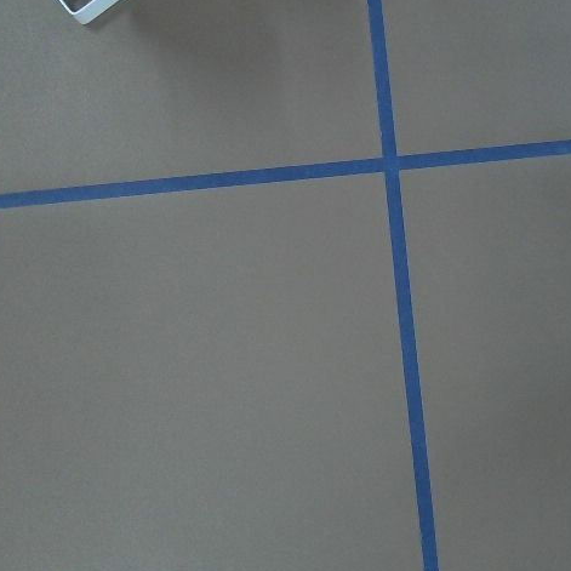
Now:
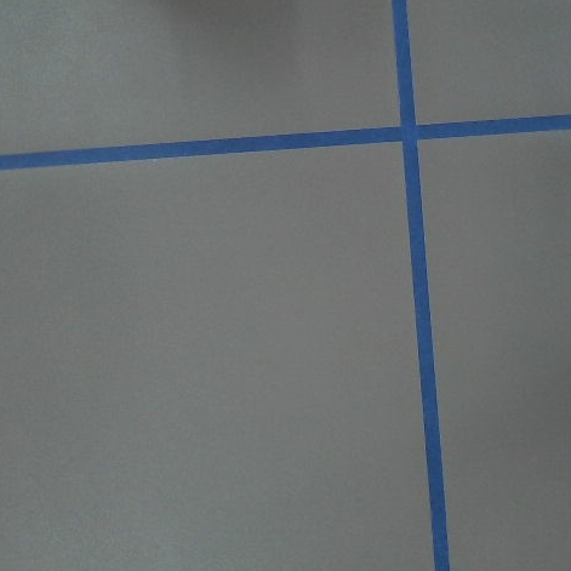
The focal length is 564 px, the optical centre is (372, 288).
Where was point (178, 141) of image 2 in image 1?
[168, 176]
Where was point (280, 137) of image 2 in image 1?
[266, 171]
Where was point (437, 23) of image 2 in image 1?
[415, 58]
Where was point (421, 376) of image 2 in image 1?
[408, 399]
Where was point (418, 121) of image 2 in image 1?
[399, 153]
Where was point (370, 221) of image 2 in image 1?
[355, 249]
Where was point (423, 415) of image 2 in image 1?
[411, 437]
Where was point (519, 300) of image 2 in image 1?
[502, 322]
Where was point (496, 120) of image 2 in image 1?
[474, 149]
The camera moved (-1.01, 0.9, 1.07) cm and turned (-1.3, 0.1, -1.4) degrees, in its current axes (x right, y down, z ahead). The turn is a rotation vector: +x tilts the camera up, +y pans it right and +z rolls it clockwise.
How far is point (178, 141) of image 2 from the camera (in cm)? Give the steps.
Same point in image 1: (168, 176)
Lens distortion: small
Corrected for the turn = (168, 176) rotated by (1.3, -0.1, 1.4) degrees = (169, 158)
Parallax in y = 158 - 141 = 17 px
Pixels from centre = 158 - 288 = -130 px
Depth = (focal length * move down - pixels from centre * move ahead) / parallax = (564 * 0.9 - (-130) * 1.07) / 17 = (507.6 - (-139.1)) / 17 = 646.7 / 17 = 38.0 cm
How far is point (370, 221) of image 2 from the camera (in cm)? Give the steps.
Same point in image 1: (355, 249)
Lens distortion: small
Corrected for the turn = (355, 249) rotated by (1.3, -0.1, 1.4) degrees = (355, 236)
Parallax in x = 355 - 370 = -15 px
Pixels from centre = 355 - 372 = -17 px
Depth = (focal length * move right - pixels from centre * move ahead) / parallax = (564 * (-1.01) - (-17) * 1.07) / (-15) = (-569.64 - (-18.19)) / (-15) = -551.45 / (-15) = 36.8 cm
